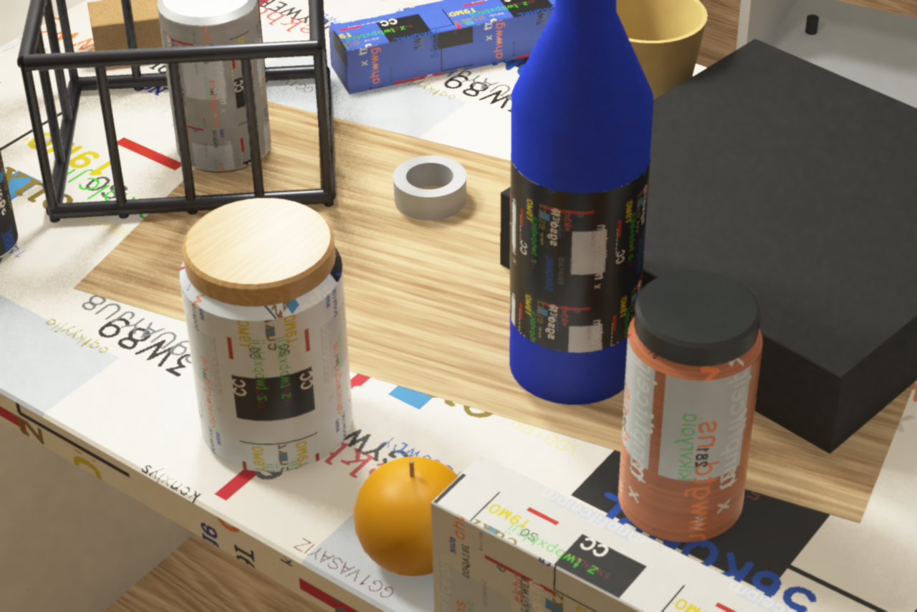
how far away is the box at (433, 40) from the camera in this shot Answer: 1294 millimeters.
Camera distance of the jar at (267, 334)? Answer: 916 millimeters.
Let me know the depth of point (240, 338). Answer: 918 millimeters.
